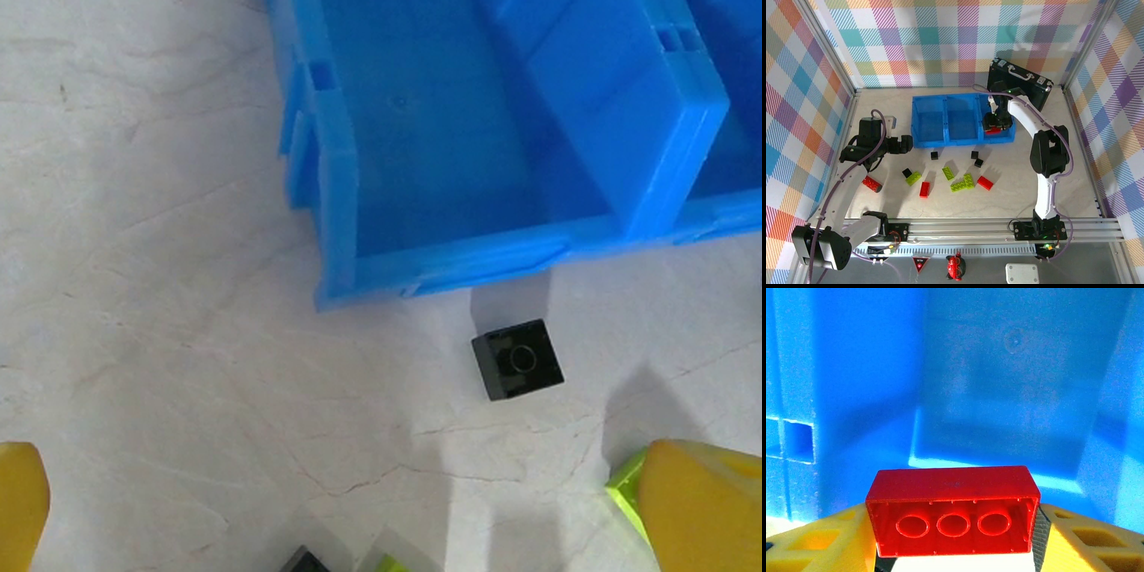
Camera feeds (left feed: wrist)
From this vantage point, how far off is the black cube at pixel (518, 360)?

~28.4 cm

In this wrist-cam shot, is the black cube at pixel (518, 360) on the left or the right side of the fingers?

right

